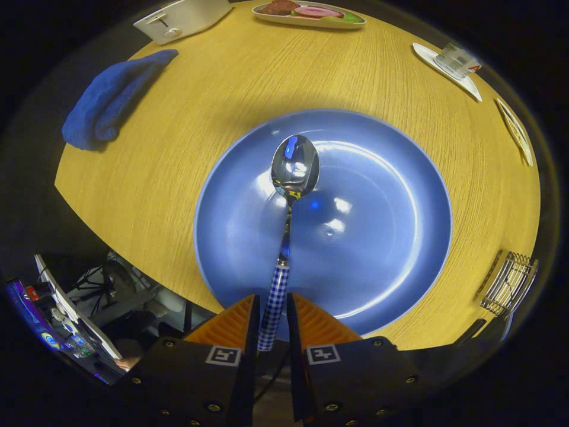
The spoon at (287, 219) sits 6 in from the camera.
The range from the camera to pixel (194, 148) is 6 in.
The distance of the spoon at (287, 219) from pixel (205, 123) is about 5 in.
distance from pixel (415, 153) to the wooden tabletop at (176, 172) is roughly 8 in
Ranking pixel (117, 190) and pixel (223, 253) by depth, the farther comes out as pixel (117, 190).
Relative to the camera, the wooden tabletop at (176, 172) sits at a depth of 6 in.
